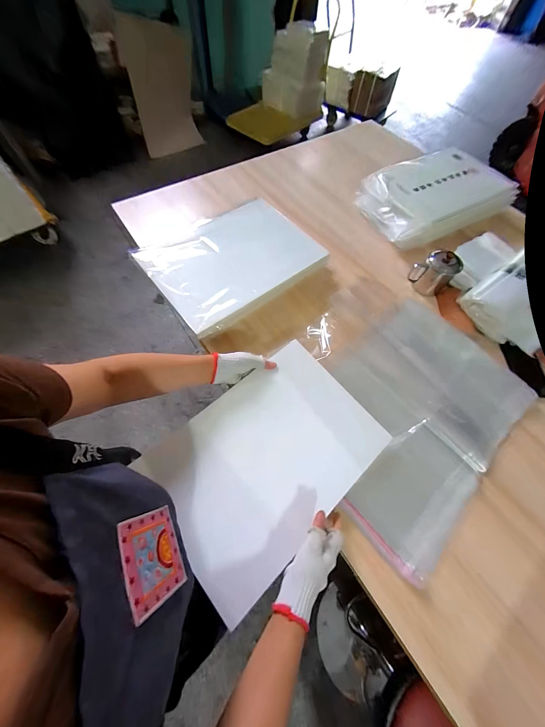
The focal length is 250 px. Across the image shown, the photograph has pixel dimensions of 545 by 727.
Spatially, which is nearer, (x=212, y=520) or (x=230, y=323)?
(x=212, y=520)

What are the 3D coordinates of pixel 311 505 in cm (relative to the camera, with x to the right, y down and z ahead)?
(7.1, 25.7, 45.6)

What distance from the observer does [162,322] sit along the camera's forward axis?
168.3 centimetres

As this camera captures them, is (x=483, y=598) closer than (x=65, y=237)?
Yes

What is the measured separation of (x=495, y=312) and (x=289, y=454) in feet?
1.94

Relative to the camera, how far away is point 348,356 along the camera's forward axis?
0.64m

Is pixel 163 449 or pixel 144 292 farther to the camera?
pixel 144 292

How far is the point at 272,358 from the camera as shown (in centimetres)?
56.4

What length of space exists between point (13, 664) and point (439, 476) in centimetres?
60.6

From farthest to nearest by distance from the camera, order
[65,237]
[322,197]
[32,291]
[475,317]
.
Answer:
[65,237] > [32,291] > [322,197] > [475,317]

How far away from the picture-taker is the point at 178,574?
27.7 centimetres

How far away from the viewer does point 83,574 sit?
188mm

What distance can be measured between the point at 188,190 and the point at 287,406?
0.87 meters

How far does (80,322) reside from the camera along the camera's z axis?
66.09 inches

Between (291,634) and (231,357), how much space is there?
428 millimetres

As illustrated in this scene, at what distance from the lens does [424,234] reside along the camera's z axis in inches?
29.81

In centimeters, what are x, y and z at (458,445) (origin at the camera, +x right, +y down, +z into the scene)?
(39.4, 17.5, 53.5)

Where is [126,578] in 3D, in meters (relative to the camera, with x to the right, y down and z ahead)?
(-0.129, 0.189, 0.223)

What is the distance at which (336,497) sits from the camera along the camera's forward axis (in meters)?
0.46

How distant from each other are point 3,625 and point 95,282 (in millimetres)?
2034

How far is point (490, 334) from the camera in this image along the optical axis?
63.1 cm

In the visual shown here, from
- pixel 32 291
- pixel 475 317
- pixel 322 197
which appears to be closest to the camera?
pixel 475 317

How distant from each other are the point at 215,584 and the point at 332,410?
354 mm
